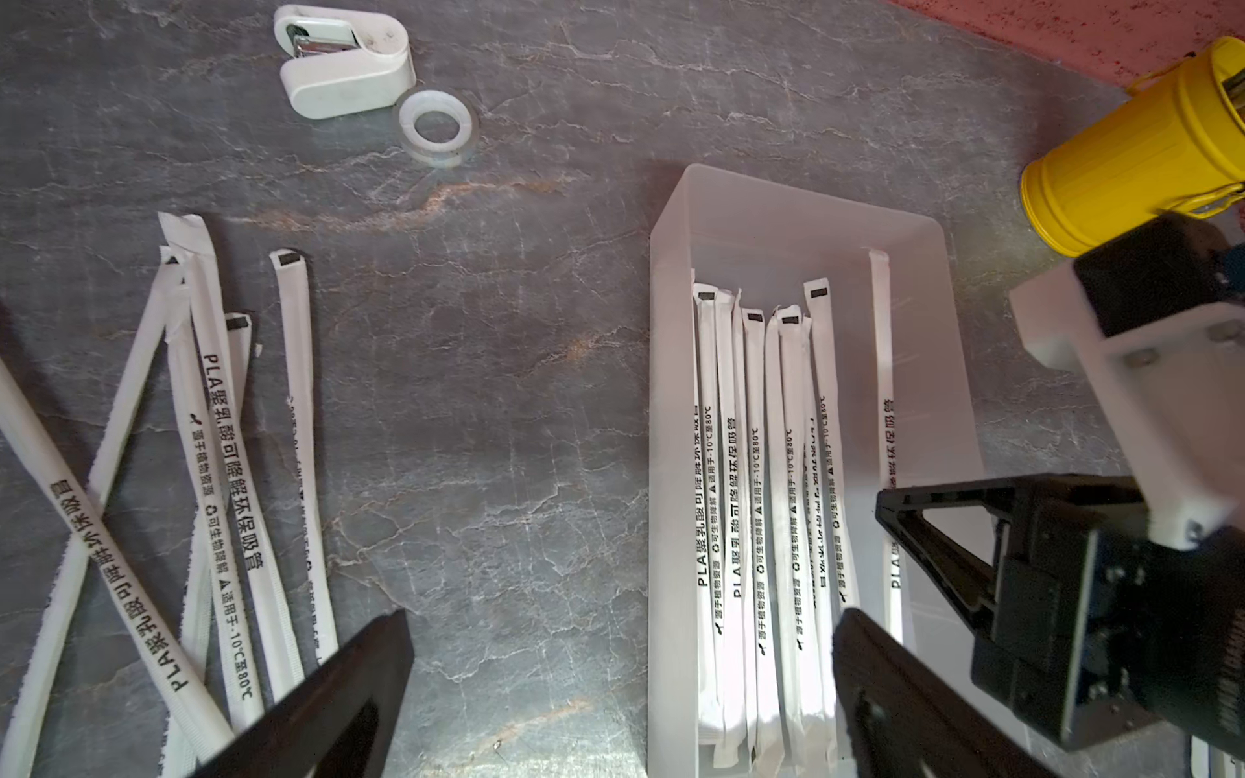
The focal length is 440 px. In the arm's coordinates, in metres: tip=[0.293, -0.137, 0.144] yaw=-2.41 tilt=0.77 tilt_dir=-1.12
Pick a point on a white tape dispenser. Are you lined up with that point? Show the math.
White tape dispenser: pixel (344, 60)
Going straight down, the gripper lands at: (547, 565)
Error right in the picture ≈ -0.118 m
Error up in the picture ≈ 0.238 m
Picture right, in the arm's axes = (cos(yaw), sin(yaw)) = (cos(-2.41), sin(-2.41)) = (-0.744, -0.668)
Picture up, in the arm's axes = (-sin(yaw), cos(yaw)) = (0.668, -0.744)
Move = error right × picture right + error up × picture up = -0.118 × (-0.744, -0.668) + 0.238 × (0.668, -0.744) = (0.247, -0.098) m
Target = tip + move = (0.293, -0.137) + (0.247, -0.098) = (0.540, -0.235) m
Length of the move = √(0.247² + (-0.098)²) = 0.266 m
Lined up (within 0.02 m)? 0.266 ≥ 0.02, so no
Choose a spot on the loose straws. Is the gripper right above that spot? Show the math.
Loose straws: pixel (222, 438)
Going straight down, the gripper lands at: (547, 565)
Error right in the picture ≈ -0.143 m
Error up in the picture ≈ 0.053 m
Picture right, in the arm's axes = (cos(yaw), sin(yaw)) = (cos(-2.41), sin(-2.41)) = (-0.744, -0.668)
Picture up, in the arm's axes = (-sin(yaw), cos(yaw)) = (0.668, -0.744)
Move = error right × picture right + error up × picture up = -0.143 × (-0.744, -0.668) + 0.053 × (0.668, -0.744) = (0.142, 0.056) m
Target = tip + move = (0.293, -0.137) + (0.142, 0.056) = (0.435, -0.081) m
Length of the move = √(0.142² + 0.056²) = 0.153 m
Lined up (within 0.02 m)? 0.153 ≥ 0.02, so no
